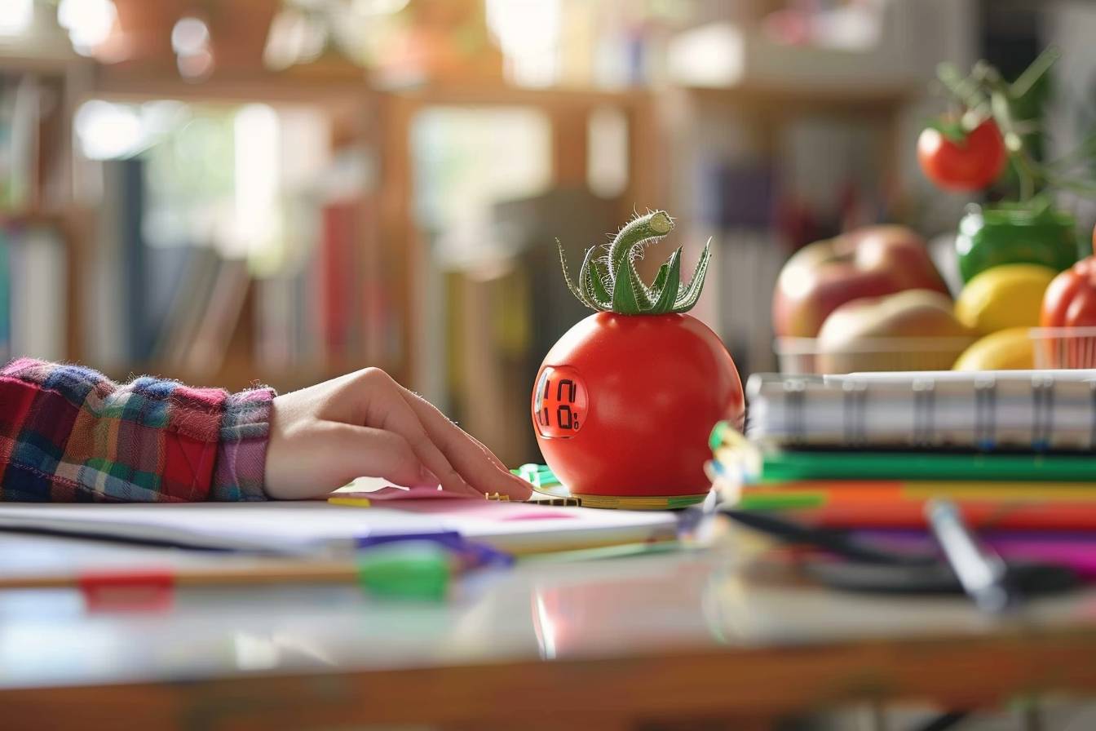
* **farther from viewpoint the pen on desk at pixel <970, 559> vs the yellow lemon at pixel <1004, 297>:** yellow lemon
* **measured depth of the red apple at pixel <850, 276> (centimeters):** 99.9
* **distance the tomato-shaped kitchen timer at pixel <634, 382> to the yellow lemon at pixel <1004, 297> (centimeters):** 27.2
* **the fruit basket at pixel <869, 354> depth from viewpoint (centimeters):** 89.0
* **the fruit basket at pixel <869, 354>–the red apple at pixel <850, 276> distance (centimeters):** 11.7
